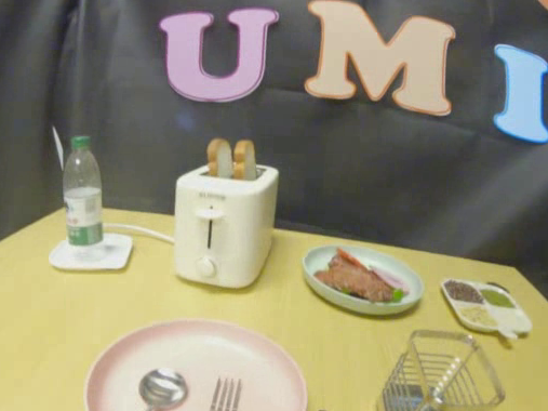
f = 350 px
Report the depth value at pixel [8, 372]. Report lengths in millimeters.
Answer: 255 millimeters
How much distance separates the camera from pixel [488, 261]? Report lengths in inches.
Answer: 32.9 inches
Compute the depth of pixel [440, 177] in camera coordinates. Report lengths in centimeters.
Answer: 81.6 centimeters
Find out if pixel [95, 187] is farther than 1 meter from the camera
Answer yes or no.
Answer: No
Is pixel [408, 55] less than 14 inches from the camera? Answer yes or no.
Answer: No
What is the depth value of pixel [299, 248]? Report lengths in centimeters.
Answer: 68.0 centimeters
